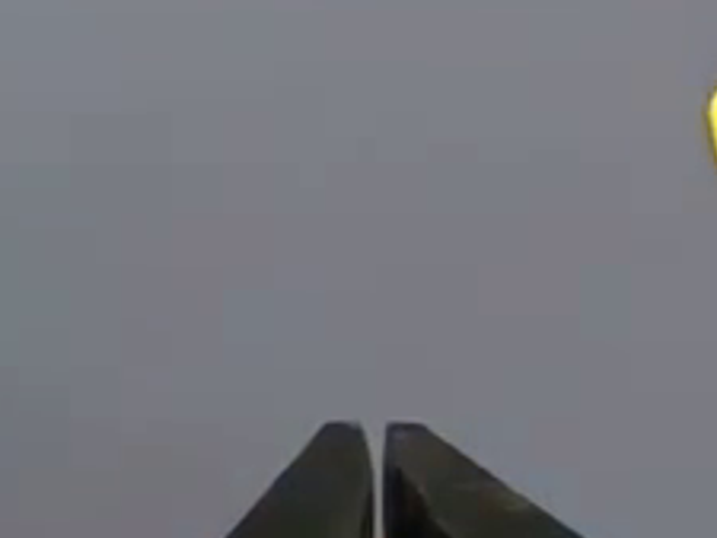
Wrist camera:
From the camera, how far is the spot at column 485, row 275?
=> Around 25.2 centimeters
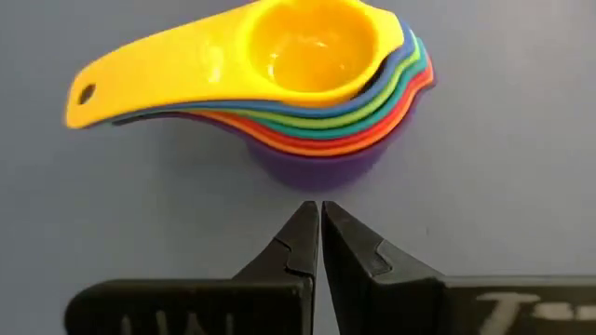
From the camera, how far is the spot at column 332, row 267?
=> Around 8.9 centimeters
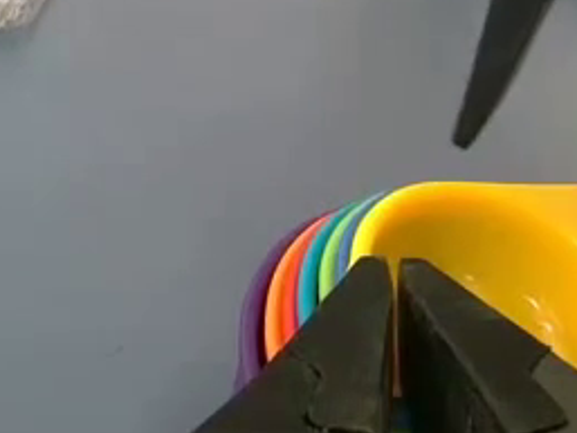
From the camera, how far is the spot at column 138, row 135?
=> Around 24.4 centimeters
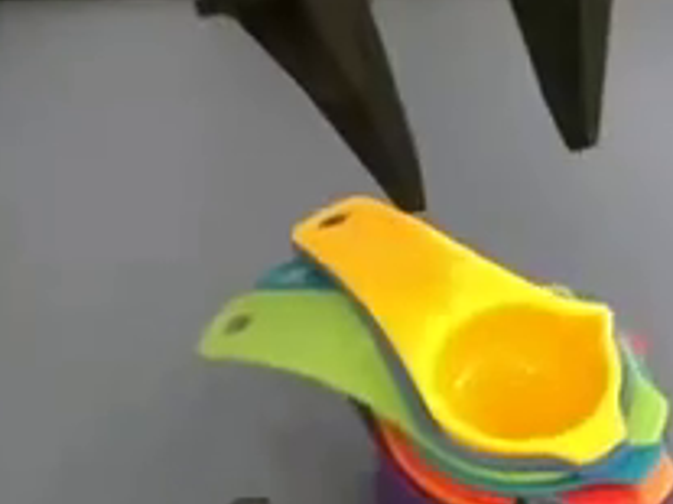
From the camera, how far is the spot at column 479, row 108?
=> Around 52.0 centimeters
